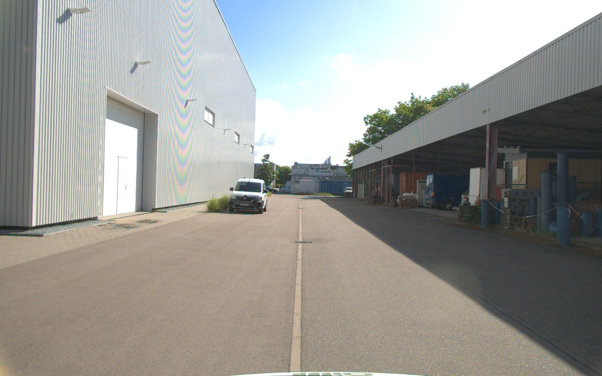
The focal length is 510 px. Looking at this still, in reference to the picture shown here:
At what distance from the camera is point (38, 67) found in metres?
12.9

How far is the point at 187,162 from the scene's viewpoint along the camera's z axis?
30.2 m

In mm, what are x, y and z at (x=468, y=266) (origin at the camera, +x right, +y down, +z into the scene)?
(3113, 1497, 9718)

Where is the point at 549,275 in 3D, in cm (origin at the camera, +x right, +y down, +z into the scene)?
(419, 149, 870)

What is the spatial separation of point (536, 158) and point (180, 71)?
1849 centimetres

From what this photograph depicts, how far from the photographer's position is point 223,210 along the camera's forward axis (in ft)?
91.6

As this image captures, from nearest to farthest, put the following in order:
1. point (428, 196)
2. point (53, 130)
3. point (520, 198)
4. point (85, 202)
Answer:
1. point (53, 130)
2. point (85, 202)
3. point (520, 198)
4. point (428, 196)

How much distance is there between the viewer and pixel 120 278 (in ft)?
25.9

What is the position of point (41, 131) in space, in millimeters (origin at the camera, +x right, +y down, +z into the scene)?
(-6890, -1323, 13196)

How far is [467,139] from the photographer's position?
40.0 meters

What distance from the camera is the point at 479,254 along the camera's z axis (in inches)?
444

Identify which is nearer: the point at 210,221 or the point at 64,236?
the point at 64,236

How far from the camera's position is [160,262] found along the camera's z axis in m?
9.65

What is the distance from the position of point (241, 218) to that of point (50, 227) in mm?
9822

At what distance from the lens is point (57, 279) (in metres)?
7.60

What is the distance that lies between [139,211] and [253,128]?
1909 inches

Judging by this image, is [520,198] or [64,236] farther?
[520,198]

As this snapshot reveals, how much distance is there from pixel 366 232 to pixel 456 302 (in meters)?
10.2

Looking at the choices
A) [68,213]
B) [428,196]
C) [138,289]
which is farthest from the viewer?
[428,196]

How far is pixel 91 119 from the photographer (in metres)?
16.3

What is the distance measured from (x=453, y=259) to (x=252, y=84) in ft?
196

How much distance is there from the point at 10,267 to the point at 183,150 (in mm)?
21079

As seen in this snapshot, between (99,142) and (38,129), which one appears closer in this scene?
(38,129)
